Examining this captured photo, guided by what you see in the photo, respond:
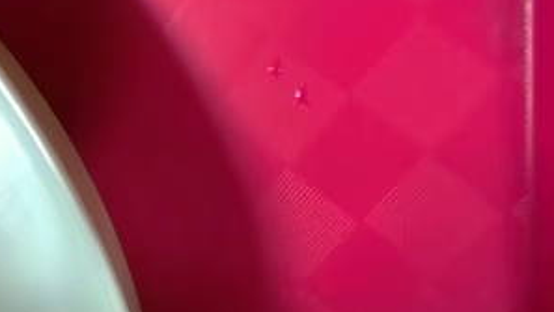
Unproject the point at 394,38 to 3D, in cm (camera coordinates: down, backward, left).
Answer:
(-1.4, -7.9, -1.4)

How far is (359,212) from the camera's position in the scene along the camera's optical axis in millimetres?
85

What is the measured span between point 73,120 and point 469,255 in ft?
0.190

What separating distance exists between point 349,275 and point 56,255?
4.3 cm

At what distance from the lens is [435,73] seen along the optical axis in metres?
0.080

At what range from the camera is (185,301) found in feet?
0.302

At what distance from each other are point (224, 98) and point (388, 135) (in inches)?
0.86

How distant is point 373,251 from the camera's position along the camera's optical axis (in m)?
0.086

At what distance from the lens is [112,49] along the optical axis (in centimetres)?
8.4

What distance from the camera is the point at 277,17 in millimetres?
80

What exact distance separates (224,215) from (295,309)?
0.017 m

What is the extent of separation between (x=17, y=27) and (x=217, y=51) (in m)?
0.030

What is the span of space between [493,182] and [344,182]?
1.8cm

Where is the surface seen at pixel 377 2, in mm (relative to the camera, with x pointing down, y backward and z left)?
(-18, -78, -12)

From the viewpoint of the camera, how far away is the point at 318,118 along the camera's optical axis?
8.3 cm

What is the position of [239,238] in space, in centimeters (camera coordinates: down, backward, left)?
(1.2, -8.8, 0.6)

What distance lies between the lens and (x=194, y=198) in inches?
3.45

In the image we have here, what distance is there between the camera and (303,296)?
3.52 inches
